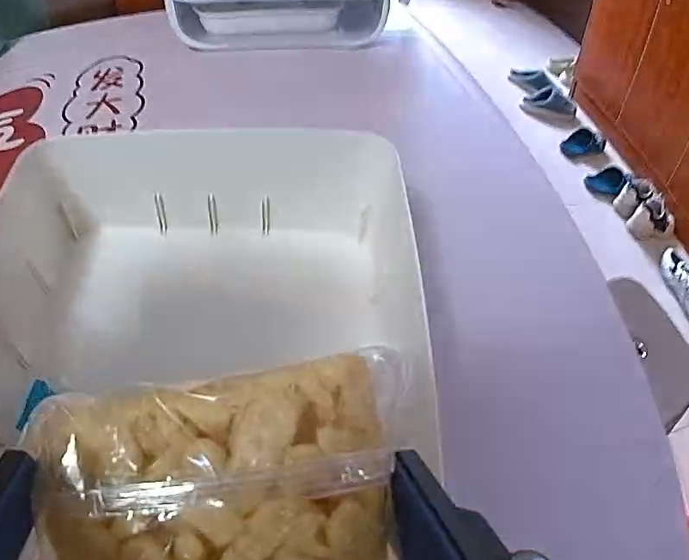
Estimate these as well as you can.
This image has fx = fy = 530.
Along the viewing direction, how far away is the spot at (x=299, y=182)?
34.7 centimetres.
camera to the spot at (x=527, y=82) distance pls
203.8 centimetres.
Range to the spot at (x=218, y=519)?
9.4 centimetres.
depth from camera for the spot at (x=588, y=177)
169.8 centimetres.
